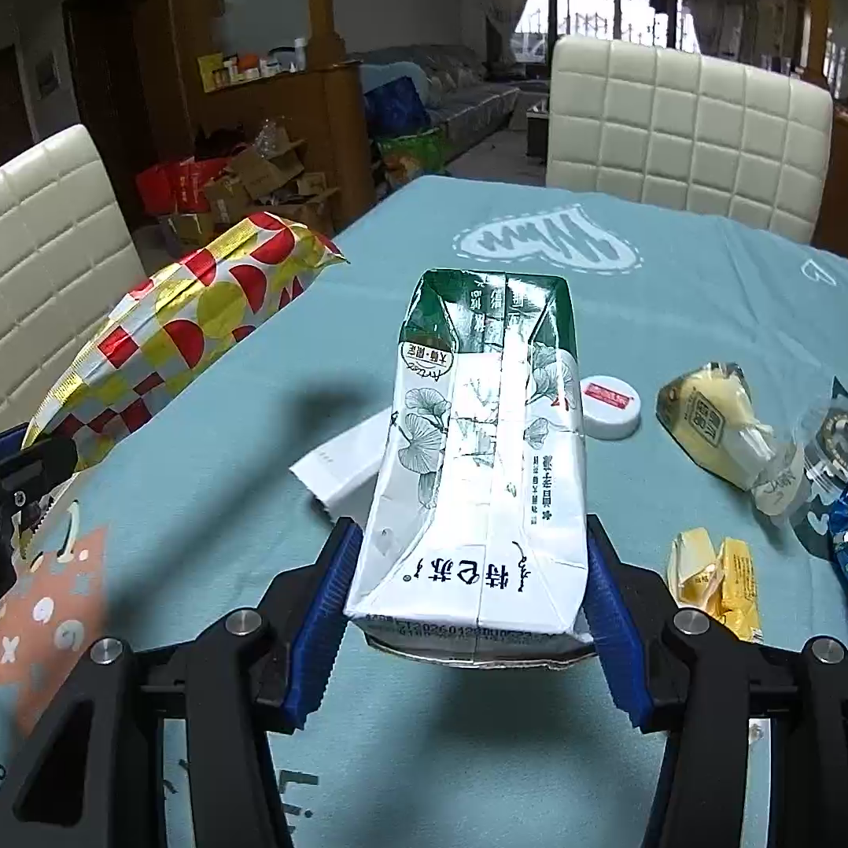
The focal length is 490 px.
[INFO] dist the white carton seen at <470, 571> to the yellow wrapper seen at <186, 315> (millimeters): 152
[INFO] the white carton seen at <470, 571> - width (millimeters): 47
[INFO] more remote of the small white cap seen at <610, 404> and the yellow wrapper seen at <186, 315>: small white cap
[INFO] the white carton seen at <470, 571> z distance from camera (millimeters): 99
